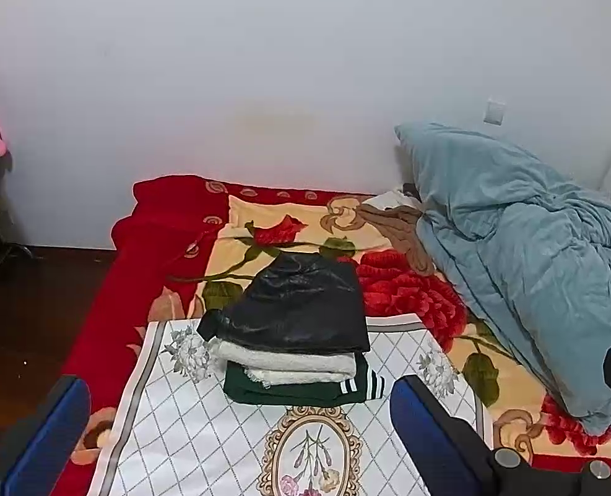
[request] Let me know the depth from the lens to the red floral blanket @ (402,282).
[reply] 1360 mm
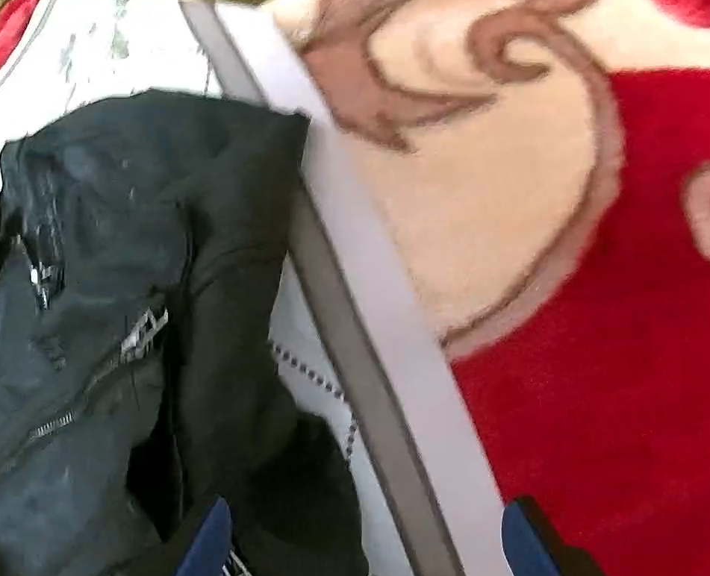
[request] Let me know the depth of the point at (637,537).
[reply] 152 mm
